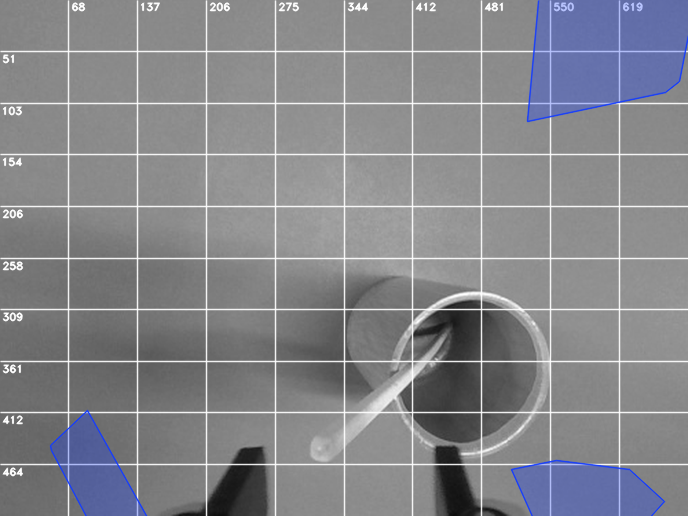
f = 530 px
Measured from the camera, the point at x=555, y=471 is 373 mm away.
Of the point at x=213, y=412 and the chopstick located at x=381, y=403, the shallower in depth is the chopstick located at x=381, y=403.
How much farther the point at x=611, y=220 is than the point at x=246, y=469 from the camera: 228 mm.
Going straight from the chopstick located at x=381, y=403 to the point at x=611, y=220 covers 260 mm.
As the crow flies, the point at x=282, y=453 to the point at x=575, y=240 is 248 mm.
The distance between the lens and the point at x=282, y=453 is 342 mm.
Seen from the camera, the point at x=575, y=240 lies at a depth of 367 mm.
